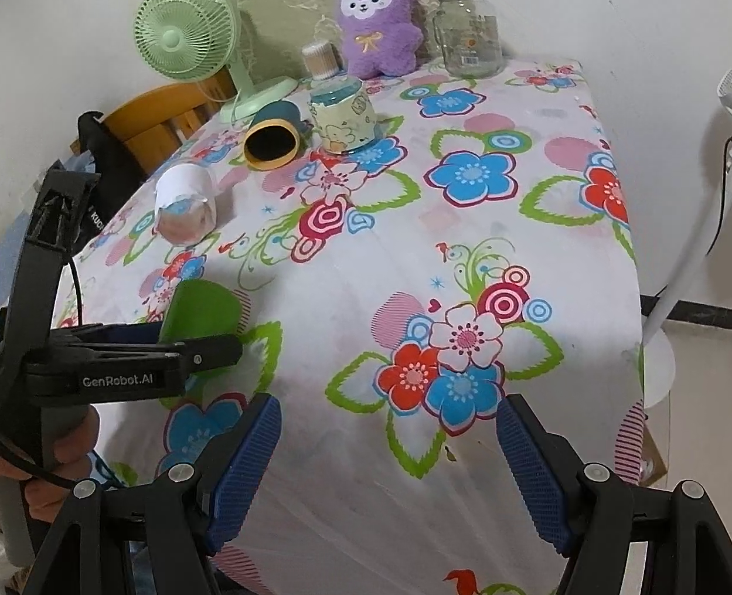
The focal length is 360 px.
What's the distance to the point at (437, 85) from the camera position (inches)?
Answer: The point at (437, 85) lies at roughly 17.3 in from the camera.
What's the as-the-crow-flies distance from the point at (218, 534) to the point at (159, 55) (inches)?
Answer: The distance from the point at (218, 534) to the point at (159, 55) is 27.9 in.
Distance to the point at (353, 384) exceeds distance to the point at (218, 534) by how much (inches)?
Answer: Subtracting the depth of the point at (218, 534) from that of the point at (353, 384) gives 5.3 in.
Not the pixel distance, the real one: how far is the point at (617, 109) from the point at (437, 85) (inches)?
Answer: In the real scene, the point at (617, 109) and the point at (437, 85) are separated by 13.9 in, point to point.
Checking: how far is the point at (159, 55) from my camera right now (inches)?
Answer: From the lens, the point at (159, 55) is about 18.0 in away.
whats closer to the camera the point at (371, 350) or the point at (140, 349)
Answer: Of the point at (371, 350) and the point at (140, 349), nearest the camera position is the point at (140, 349).
i need the depth for the point at (617, 109)
(in inches)
Answer: From the lens, the point at (617, 109) is about 18.4 in away.
